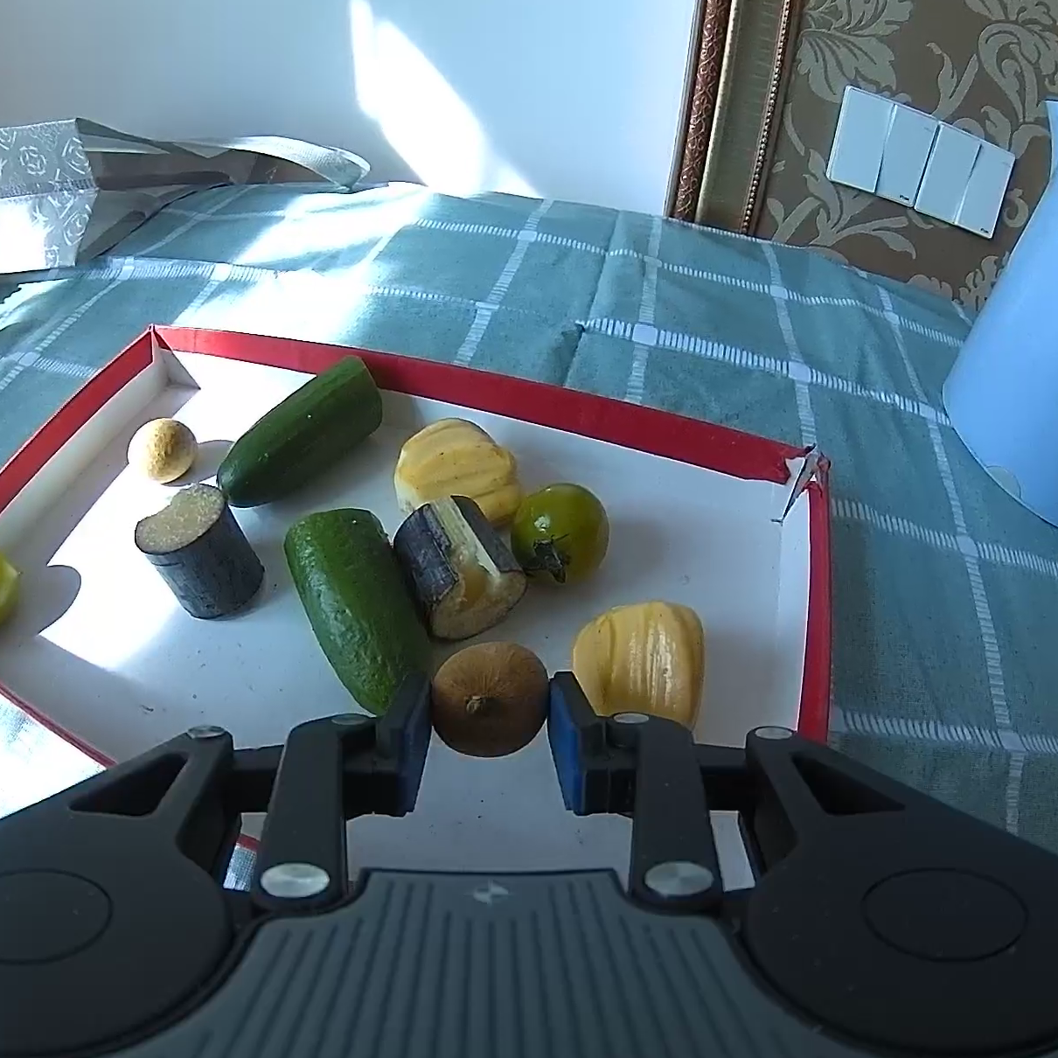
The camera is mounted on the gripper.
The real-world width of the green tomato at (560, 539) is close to 3 centimeters.
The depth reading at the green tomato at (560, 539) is 21 centimeters.
